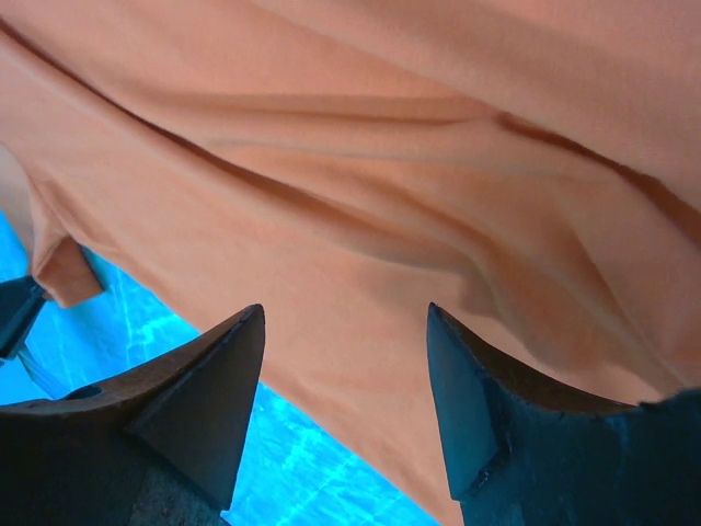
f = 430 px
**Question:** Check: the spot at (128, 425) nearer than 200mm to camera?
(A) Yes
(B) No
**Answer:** (A) Yes

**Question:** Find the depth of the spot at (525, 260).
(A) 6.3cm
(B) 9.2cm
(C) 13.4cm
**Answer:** (C) 13.4cm

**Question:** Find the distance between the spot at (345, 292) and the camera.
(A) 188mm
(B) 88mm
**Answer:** (A) 188mm

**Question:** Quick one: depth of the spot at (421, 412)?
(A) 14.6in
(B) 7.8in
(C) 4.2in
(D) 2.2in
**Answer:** (B) 7.8in

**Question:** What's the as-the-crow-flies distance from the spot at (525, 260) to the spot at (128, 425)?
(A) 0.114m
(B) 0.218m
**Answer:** (A) 0.114m

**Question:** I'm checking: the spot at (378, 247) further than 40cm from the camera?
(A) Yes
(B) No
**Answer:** (B) No

